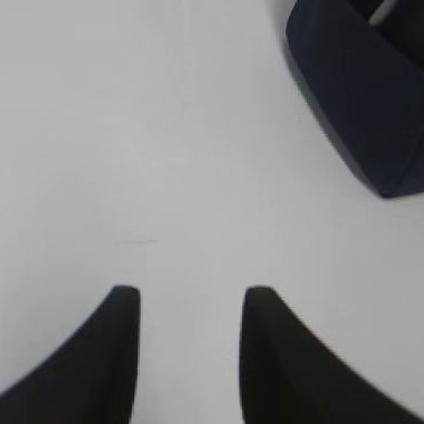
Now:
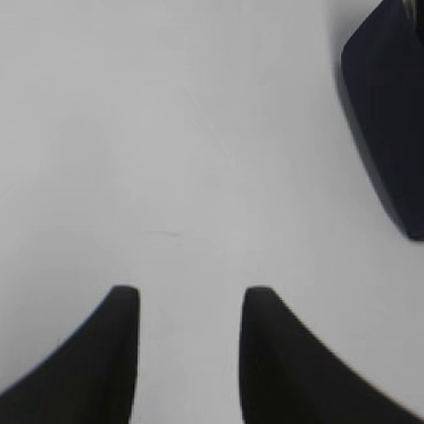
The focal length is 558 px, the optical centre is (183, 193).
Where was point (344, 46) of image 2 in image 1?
[287, 21]
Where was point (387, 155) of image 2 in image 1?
[344, 121]
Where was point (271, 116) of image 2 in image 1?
[227, 106]
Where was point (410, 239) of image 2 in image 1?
[383, 198]
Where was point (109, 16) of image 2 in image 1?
[51, 40]
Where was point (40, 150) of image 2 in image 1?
[6, 187]
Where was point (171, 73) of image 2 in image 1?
[121, 84]
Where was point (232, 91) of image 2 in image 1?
[185, 89]
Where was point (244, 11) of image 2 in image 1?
[184, 8]
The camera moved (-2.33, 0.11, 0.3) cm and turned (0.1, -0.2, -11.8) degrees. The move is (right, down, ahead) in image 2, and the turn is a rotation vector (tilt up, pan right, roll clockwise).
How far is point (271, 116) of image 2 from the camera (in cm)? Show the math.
Match in image 1: (227, 106)
Lens distortion: small
With the camera's turn undone = (227, 106) rotated by (-0.1, 0.2, 11.8) degrees = (246, 118)
Disparity in x = 246 − 271 = -25 px
Pixels from centre = 246 − 183 = 63 px
Depth = (focal length × move right − pixels from centre × move ahead) ÷ disparity = (558 × (-2.33) − 63 × 0.3) ÷ (-25) = (-1300.14 − 18.9) ÷ (-25) = -1319.04 ÷ (-25) = 52.8 cm
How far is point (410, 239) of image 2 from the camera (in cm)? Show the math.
Match in image 1: (383, 198)
Lens distortion: small
With the camera's turn undone = (383, 198) rotated by (-0.1, 0.2, 11.8) degrees = (380, 240)
Disparity in x = 380 − 410 = -30 px
Pixels from centre = 380 − 183 = 197 px
Depth = (focal length × move right − pixels from centre × move ahead) ÷ disparity = (558 × (-2.33) − 197 × 0.3) ÷ (-30) = (-1300.14 − 59.1) ÷ (-30) = -1359.24 ÷ (-30) = 45.3 cm
